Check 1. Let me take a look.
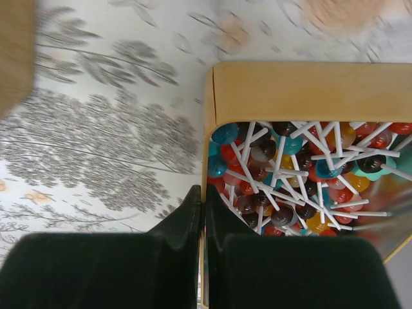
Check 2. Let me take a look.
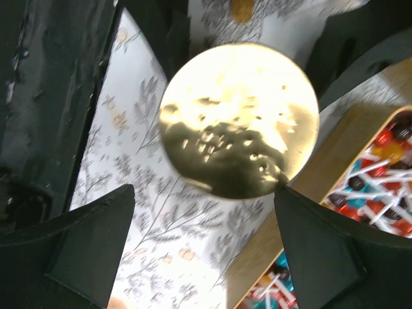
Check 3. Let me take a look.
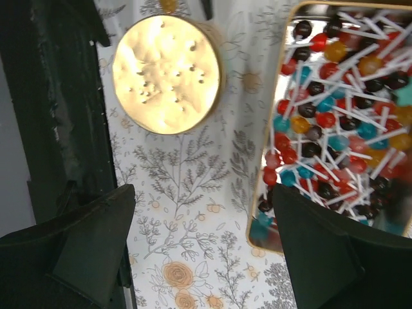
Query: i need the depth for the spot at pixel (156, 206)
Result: Roughly 29.0cm.
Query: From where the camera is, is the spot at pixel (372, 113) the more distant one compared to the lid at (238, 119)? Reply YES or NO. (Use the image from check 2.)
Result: YES.
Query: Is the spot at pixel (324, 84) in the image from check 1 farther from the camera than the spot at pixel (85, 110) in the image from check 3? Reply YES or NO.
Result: NO.
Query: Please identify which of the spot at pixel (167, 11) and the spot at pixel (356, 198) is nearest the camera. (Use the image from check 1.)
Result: The spot at pixel (167, 11).
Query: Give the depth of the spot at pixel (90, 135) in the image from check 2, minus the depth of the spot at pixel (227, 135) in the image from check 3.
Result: -4.0cm.
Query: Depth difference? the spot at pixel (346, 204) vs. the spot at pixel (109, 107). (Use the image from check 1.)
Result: Roughly 3.1cm.
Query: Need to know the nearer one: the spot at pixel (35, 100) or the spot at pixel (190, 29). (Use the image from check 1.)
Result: The spot at pixel (190, 29).
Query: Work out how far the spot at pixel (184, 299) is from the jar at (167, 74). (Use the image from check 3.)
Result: Roughly 27.7cm.
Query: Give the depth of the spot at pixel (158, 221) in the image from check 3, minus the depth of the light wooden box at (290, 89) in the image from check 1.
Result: 18.9cm.
